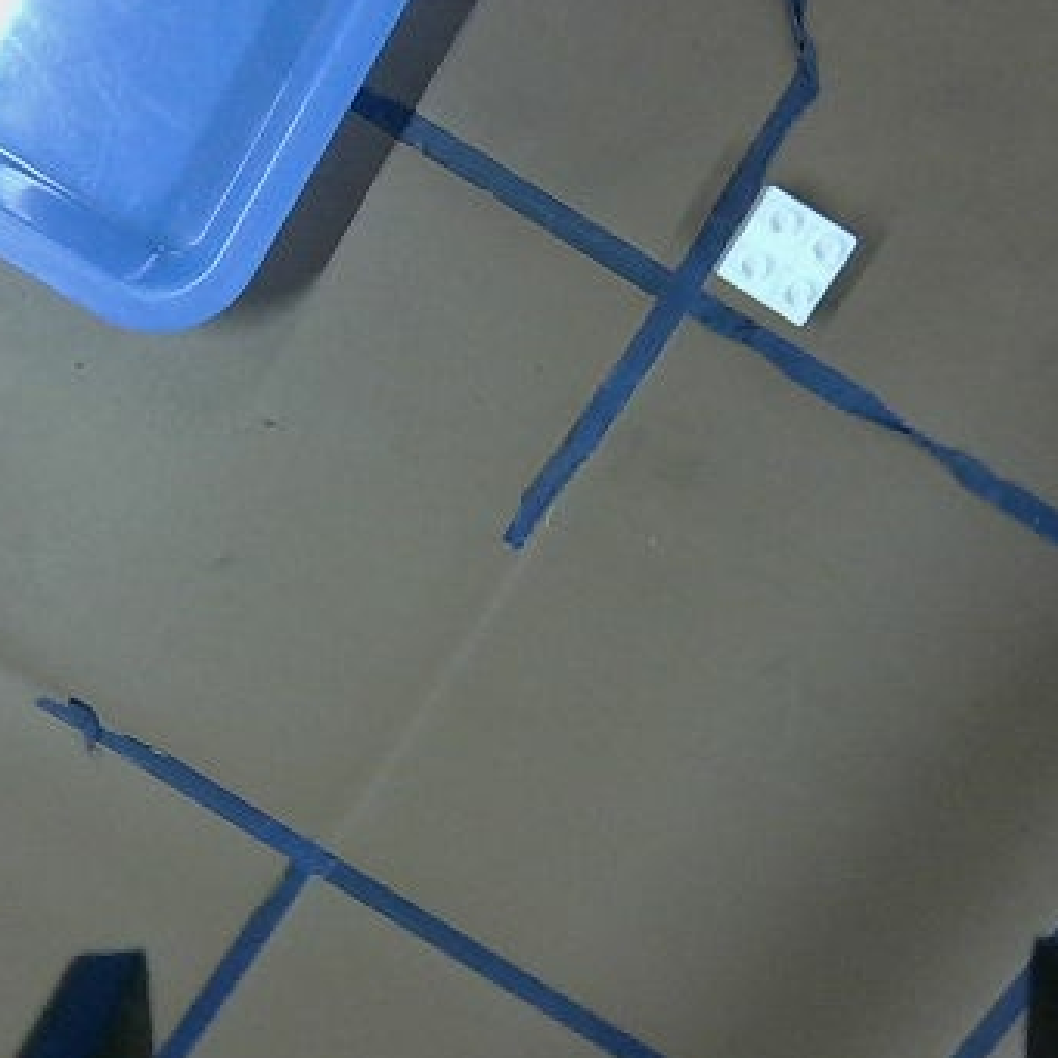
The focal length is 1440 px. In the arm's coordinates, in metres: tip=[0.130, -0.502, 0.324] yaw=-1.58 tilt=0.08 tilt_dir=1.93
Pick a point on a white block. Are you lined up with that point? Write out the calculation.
White block: at (789, 255)
Spot straight below the gripper: (582, 493)
Gap right in the image: about 0.065 m
Gap up in the image: about 0.079 m
Image right, in the arm's axes = (cos(yaw), sin(yaw)) = (cos(-1.58), sin(-1.58)) = (-0.009, -1.000)
Image up, in the arm's axes = (-sin(yaw), cos(yaw)) = (1.000, -0.009)
Move = gap right * image right + gap up * image up = 0.065 * (-0.009, -1.000) + 0.079 * (1.000, -0.009) = (0.078, -0.066) m
New position = tip + move = (0.130, -0.502) + (0.078, -0.066) = (0.208, -0.568) m
Length of the move = sqrt(0.078^2 + (-0.066)^2) = 0.102 m
Lined up (within 0.02 m)? 0.102 >= 0.02, so no
